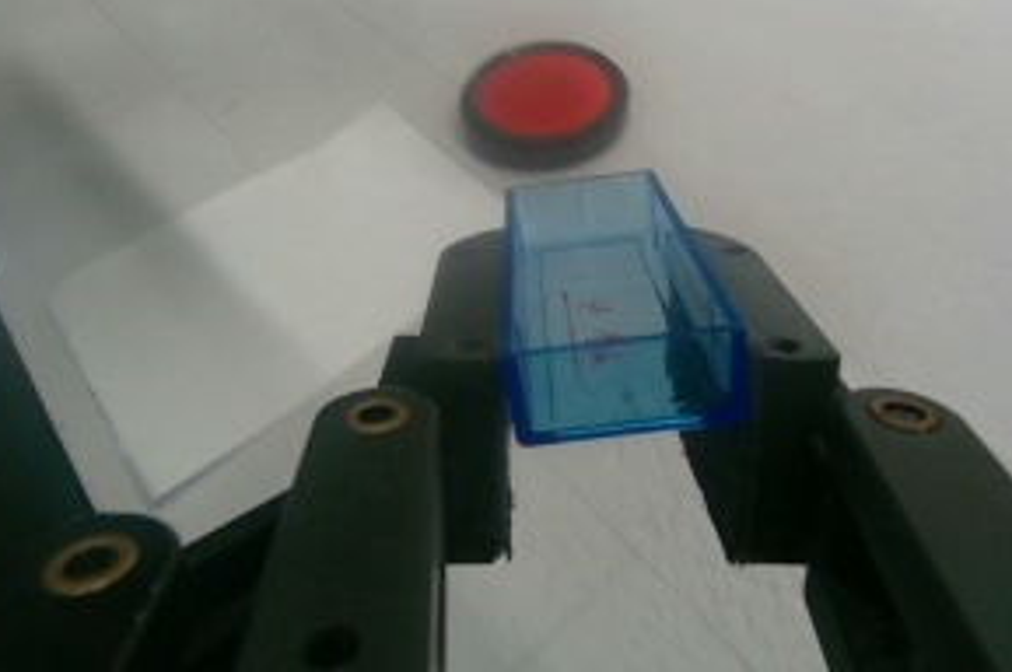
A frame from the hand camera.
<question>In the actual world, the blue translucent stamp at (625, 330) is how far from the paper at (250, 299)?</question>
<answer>21.9 cm</answer>
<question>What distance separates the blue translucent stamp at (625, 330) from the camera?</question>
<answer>8.0 cm</answer>
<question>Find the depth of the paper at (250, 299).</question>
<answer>27.0 cm</answer>
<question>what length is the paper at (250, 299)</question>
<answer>15.0 cm</answer>
